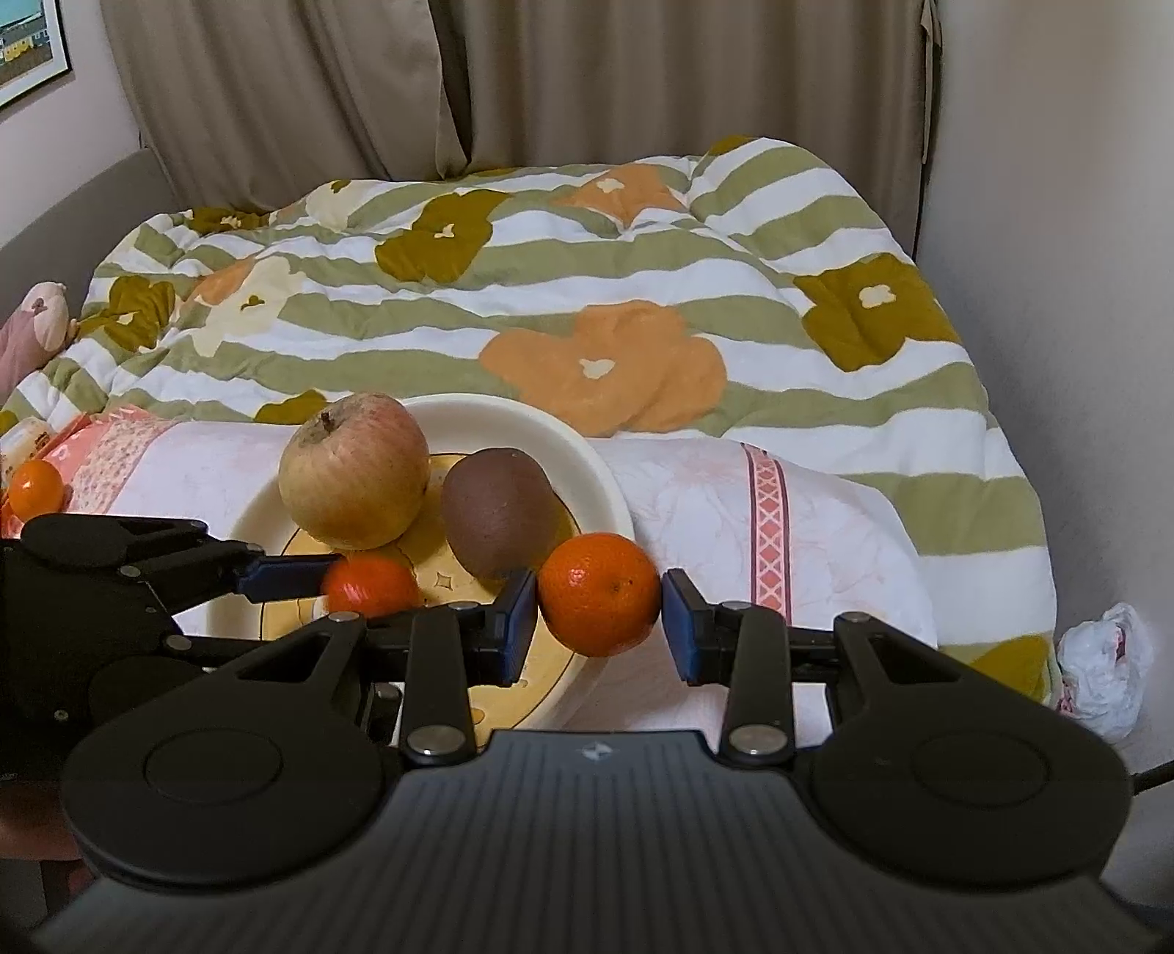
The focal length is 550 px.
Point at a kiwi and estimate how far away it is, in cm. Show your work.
Pixel: (499, 505)
Edges: (445, 528), (556, 495)
Size in the image = sqrt((556 - 445)**2 + (528 - 495)**2) = 116 px
Actual size ~ 4.9 cm
Distance = focal length * actual size / size in the image = 550 * 4.9 / 116 = 23.2 cm
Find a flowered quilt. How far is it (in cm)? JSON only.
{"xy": [723, 293], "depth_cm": 64.6}
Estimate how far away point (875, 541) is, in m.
0.221
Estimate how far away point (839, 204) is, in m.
0.751
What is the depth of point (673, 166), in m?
1.032
